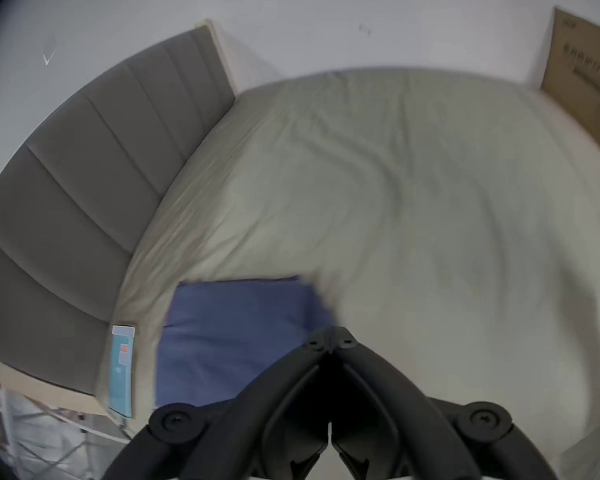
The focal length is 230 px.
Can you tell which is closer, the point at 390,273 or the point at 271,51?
the point at 390,273

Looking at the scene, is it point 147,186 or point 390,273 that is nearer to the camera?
point 390,273

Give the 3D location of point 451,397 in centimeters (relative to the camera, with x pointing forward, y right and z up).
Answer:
(16.6, 15.6, -17.3)

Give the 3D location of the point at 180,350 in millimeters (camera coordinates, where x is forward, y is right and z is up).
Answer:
(262, -168, -149)

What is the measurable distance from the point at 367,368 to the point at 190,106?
0.769 metres

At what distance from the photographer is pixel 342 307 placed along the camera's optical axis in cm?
25.7

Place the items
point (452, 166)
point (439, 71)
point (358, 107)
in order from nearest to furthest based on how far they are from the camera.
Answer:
point (452, 166) → point (358, 107) → point (439, 71)

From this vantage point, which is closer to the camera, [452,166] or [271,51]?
[452,166]

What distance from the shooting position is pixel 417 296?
0.787ft

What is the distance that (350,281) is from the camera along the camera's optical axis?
27.3 centimetres

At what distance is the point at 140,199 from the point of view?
0.444 meters

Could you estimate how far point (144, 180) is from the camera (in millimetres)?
449

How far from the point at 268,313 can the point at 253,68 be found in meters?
0.968

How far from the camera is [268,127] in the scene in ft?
1.805

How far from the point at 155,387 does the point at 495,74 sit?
1435 mm

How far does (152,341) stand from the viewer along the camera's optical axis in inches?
11.21

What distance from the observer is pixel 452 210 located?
287 millimetres

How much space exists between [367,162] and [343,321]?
11.09 inches

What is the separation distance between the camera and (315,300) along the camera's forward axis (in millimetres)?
270

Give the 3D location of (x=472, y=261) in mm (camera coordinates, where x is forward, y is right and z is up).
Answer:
(239, 227, -29)

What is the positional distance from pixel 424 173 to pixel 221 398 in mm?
452

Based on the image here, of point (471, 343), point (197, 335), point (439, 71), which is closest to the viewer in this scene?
point (471, 343)

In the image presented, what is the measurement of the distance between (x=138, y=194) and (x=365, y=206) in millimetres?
493
